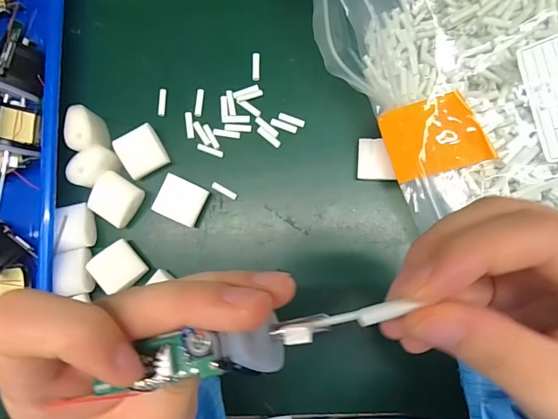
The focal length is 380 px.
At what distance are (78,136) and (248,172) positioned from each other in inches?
5.36

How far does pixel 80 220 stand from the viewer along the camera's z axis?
0.314 metres

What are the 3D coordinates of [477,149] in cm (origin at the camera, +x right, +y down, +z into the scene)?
(14.3, -4.3, 27.8)

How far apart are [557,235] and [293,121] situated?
244 mm

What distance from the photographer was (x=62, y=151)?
308mm

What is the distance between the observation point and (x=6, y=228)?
12.45 inches

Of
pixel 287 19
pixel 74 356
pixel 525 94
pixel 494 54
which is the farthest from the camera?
pixel 287 19

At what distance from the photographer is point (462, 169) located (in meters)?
0.287

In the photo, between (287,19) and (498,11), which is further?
(287,19)

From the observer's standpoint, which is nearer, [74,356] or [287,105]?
[74,356]

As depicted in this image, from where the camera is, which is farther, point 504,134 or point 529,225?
point 504,134

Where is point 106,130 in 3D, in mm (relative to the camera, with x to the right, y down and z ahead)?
(-146, -67, 324)

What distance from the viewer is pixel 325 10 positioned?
0.954ft

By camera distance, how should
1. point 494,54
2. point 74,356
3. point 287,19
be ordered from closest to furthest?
point 74,356, point 494,54, point 287,19

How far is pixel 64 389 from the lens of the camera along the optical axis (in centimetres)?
11.4

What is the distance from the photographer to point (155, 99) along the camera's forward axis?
1.095 ft

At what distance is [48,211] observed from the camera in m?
0.304

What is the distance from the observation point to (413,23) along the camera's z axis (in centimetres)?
32.3

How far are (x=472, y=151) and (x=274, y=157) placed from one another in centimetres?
15.1

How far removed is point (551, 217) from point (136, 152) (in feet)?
0.940

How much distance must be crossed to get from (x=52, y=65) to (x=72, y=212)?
0.404ft

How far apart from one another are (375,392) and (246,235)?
6.41 inches

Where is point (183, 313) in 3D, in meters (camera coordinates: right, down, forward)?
(-0.026, 0.028, 0.102)
